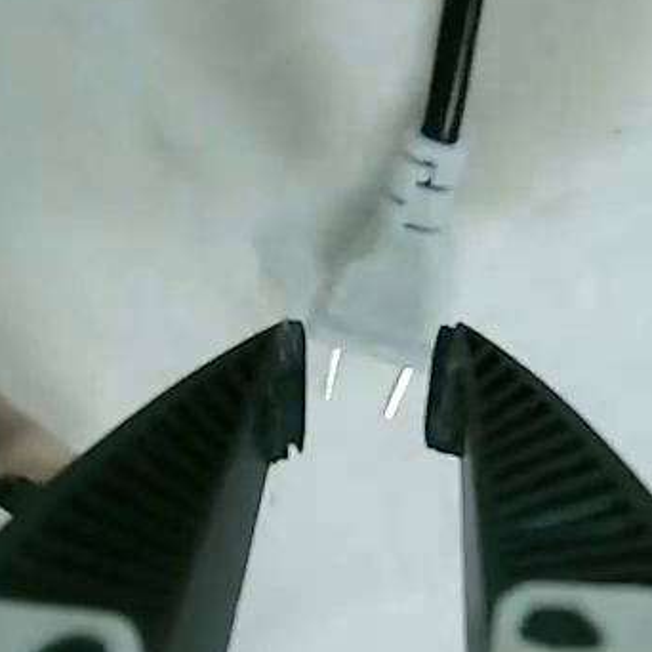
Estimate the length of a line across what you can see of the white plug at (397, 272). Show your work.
Real span ≈ 1.8 cm
Edge pixels: (351, 253), (450, 294)
Span in the image = √((450 − 351)² + (294 − 253)²) = 107 px
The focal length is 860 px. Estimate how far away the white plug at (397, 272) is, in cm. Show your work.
Depth = focal length × real span ÷ span in the image = 860 × 1.8 ÷ 107 = 14.5 cm
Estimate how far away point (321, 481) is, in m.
0.188
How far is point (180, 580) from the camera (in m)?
0.084
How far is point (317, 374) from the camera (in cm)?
16.7
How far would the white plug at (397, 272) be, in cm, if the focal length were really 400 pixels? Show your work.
Depth = focal length × real span ÷ span in the image = 400 × 1.8 ÷ 107 = 6.7 cm
